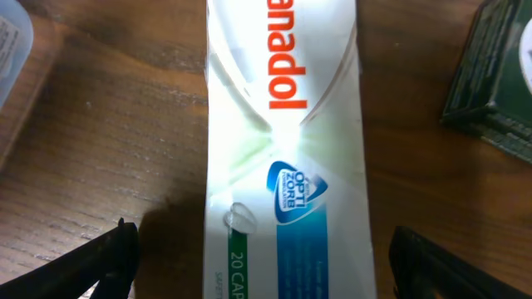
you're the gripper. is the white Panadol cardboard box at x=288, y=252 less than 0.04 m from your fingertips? yep
